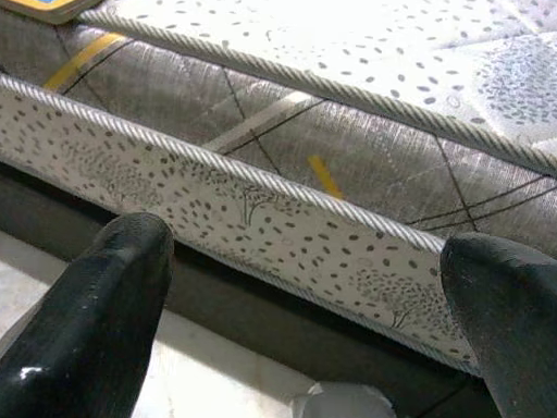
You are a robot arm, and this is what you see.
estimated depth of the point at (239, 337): 560 mm
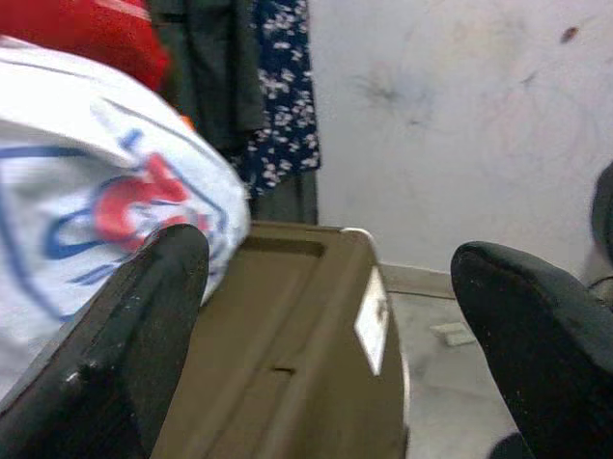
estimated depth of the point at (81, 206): 216 mm
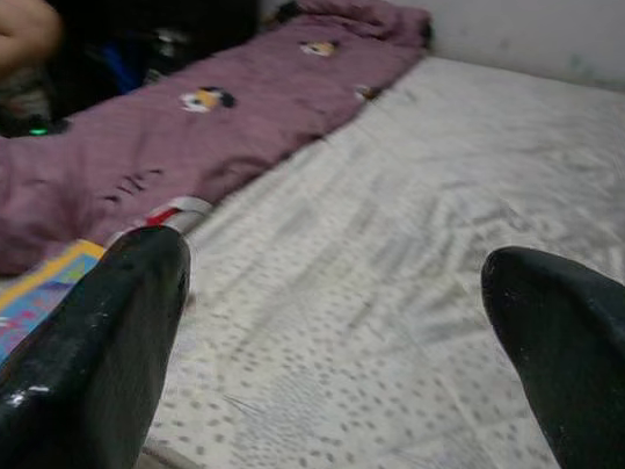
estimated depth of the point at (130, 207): 600 mm
